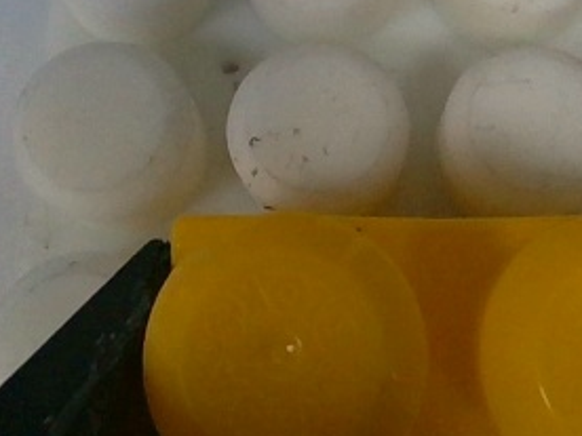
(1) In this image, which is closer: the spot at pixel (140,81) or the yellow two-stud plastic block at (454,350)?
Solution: The yellow two-stud plastic block at (454,350)
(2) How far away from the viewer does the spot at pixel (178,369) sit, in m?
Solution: 0.08 meters
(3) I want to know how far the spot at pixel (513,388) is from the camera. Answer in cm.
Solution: 8 centimeters
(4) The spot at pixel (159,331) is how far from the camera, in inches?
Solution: 3 inches
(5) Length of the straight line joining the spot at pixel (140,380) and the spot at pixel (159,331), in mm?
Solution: 5 millimeters
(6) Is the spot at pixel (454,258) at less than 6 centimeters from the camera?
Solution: No
